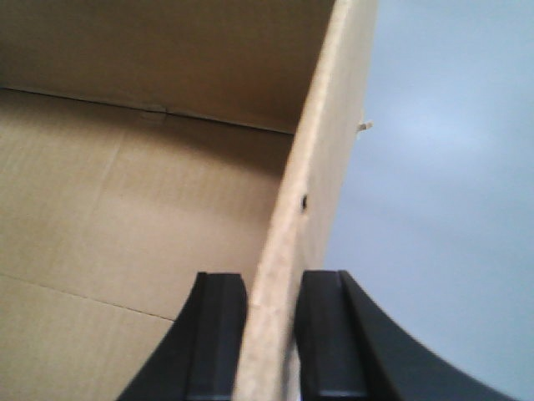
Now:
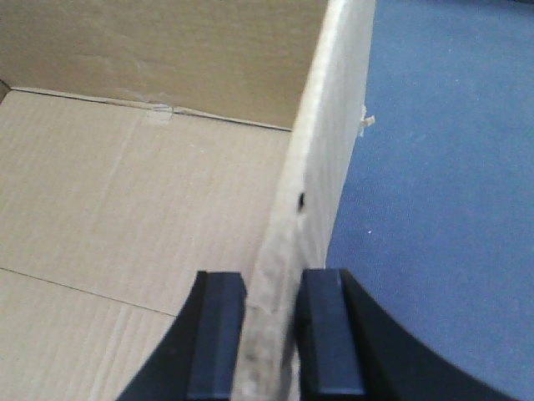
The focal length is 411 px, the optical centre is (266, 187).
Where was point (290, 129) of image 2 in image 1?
[290, 132]
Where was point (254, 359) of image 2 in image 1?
moved
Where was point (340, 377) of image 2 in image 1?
on the gripper
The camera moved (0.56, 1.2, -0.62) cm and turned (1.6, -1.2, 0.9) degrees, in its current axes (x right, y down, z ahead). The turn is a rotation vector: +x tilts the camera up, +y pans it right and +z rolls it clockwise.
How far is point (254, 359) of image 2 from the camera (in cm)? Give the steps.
In image 1: it moved, so can't triangulate
Depth by eye ≈ 8.7 cm
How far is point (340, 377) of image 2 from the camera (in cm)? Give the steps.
In image 1: it moves with the camera, so can't triangulate
Depth by eye ≈ 7.5 cm
